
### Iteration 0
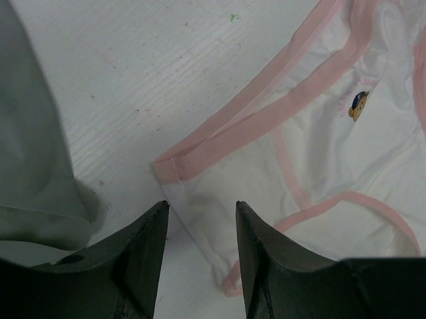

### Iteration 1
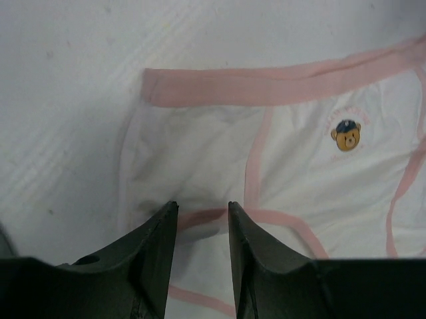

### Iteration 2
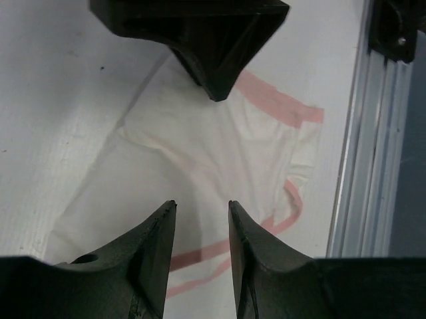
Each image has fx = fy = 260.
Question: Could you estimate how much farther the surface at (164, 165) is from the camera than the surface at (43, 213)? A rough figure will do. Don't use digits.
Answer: three centimetres

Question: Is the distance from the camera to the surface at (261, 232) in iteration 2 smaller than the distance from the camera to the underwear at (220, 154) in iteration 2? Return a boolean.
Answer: true

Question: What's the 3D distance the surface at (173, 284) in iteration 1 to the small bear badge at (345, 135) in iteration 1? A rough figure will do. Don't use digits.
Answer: fifteen centimetres

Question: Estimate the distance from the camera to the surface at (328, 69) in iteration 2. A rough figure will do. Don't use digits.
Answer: twenty-eight centimetres

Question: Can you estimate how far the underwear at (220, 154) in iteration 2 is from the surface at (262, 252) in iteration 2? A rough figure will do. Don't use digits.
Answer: fifteen centimetres

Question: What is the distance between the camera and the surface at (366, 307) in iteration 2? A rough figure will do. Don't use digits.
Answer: three centimetres

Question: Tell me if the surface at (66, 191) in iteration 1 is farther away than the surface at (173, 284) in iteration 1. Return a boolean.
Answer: false

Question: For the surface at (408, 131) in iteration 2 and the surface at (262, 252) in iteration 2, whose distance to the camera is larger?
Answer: the surface at (408, 131) in iteration 2

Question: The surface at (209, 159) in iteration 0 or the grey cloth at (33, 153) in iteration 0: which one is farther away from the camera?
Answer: the surface at (209, 159) in iteration 0

